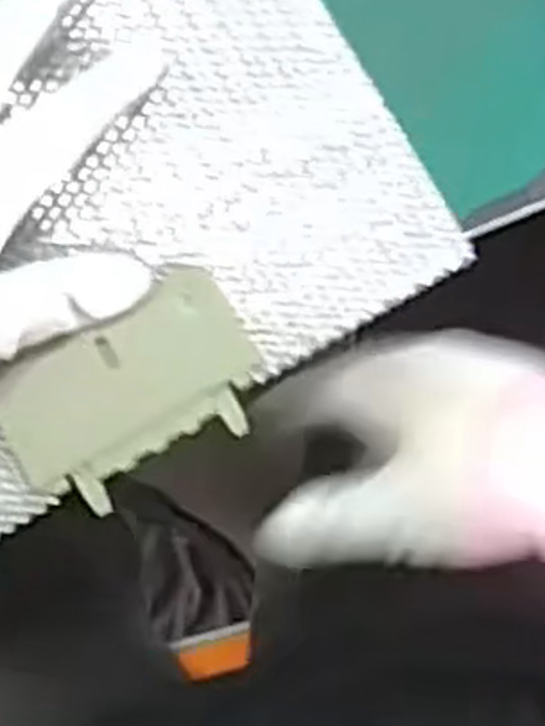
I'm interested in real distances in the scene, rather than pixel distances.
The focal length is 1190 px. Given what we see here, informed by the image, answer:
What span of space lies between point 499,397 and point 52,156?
17.0 centimetres

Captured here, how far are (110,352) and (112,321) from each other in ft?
0.033

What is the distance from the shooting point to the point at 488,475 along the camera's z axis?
397 millimetres

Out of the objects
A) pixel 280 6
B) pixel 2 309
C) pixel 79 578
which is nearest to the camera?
pixel 2 309

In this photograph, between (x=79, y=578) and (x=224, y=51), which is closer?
(x=224, y=51)

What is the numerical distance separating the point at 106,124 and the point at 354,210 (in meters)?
0.088

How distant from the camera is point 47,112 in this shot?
14.98 inches

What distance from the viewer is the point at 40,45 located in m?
0.384

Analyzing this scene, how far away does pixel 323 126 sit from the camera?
40.4cm

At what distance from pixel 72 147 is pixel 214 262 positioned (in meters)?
0.061

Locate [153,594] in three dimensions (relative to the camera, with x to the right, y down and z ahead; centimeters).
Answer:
(-7.9, 15.2, 79.5)

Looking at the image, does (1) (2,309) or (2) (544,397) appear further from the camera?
(2) (544,397)

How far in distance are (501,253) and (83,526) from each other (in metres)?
0.266

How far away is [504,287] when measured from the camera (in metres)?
0.635

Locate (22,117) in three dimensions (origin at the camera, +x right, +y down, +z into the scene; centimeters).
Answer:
(-8.0, -7.9, 37.8)

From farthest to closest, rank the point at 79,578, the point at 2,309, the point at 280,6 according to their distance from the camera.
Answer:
the point at 79,578 > the point at 280,6 > the point at 2,309

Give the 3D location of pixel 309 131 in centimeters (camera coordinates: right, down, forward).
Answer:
(1.3, -8.0, 40.4)

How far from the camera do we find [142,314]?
39.7 centimetres

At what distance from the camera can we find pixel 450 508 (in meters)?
0.406

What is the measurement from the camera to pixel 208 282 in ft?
1.313

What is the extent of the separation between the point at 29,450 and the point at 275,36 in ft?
0.537

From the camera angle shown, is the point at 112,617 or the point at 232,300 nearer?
the point at 232,300

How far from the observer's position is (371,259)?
0.403 meters
